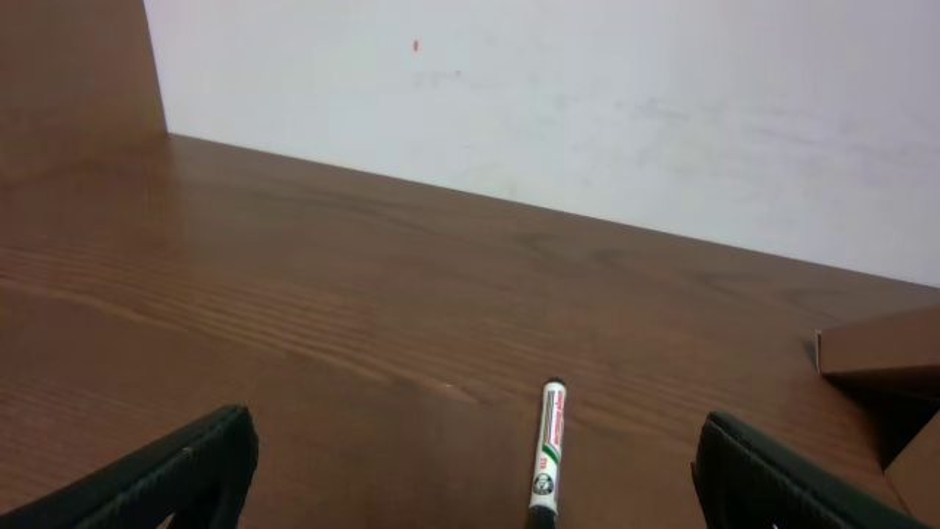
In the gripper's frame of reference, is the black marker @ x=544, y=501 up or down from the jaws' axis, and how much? down 15.1 centimeters
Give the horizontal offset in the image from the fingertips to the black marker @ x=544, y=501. right 3.8 centimeters
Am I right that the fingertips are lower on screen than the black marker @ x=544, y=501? no
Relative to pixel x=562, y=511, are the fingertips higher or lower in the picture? higher
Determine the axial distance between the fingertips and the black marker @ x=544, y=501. roughly 10.0 centimeters
